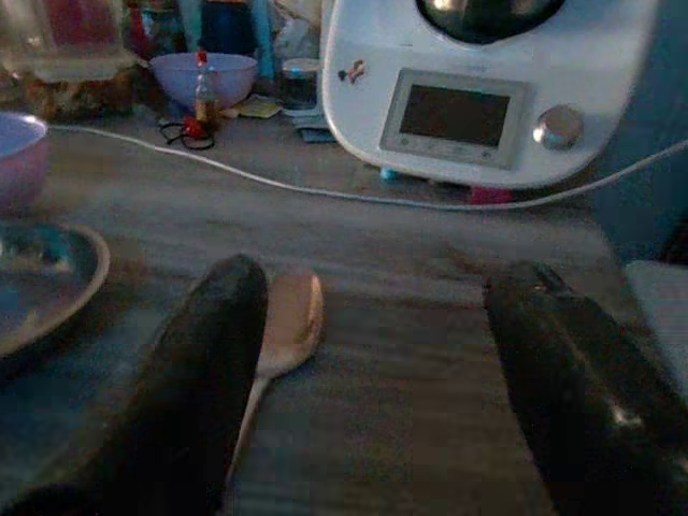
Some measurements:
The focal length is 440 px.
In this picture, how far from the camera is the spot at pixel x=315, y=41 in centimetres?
59.6
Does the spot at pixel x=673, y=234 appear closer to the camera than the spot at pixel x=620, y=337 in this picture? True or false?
false
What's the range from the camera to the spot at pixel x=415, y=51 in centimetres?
40.5
